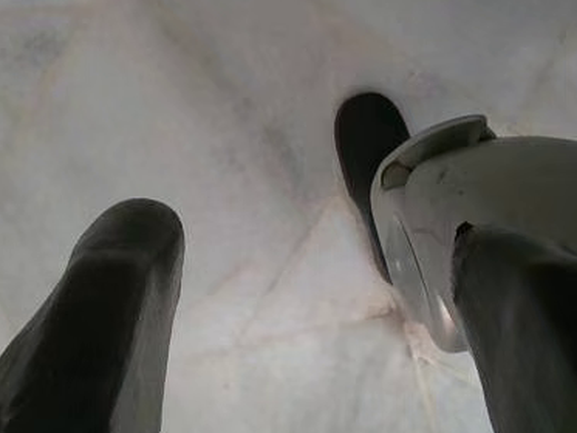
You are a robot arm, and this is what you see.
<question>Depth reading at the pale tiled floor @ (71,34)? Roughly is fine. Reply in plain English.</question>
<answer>Maybe 59 cm.</answer>
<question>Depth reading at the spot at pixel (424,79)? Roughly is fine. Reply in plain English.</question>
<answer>Maybe 59 cm.</answer>
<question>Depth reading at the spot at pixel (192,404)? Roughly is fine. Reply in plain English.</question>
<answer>Maybe 67 cm.</answer>
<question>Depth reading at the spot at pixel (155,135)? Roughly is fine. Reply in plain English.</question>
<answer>Maybe 61 cm.</answer>
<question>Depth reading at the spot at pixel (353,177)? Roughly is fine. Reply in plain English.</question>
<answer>Maybe 60 cm.</answer>
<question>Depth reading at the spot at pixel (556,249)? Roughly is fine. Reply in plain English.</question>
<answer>Maybe 8 cm.</answer>
